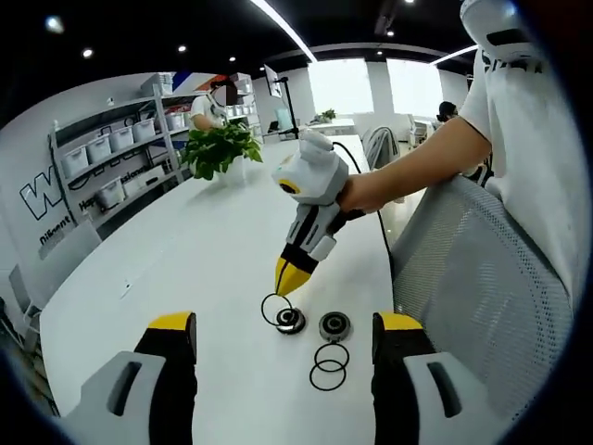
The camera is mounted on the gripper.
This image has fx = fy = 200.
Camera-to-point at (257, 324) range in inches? 10.5 inches
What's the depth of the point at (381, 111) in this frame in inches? 175.4 inches
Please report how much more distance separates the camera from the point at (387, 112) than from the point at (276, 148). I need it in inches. 113.7 inches
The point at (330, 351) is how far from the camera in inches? 8.4 inches
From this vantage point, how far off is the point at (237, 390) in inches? 6.9 inches
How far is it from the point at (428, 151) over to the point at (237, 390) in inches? 16.4 inches
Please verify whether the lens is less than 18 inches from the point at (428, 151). Yep
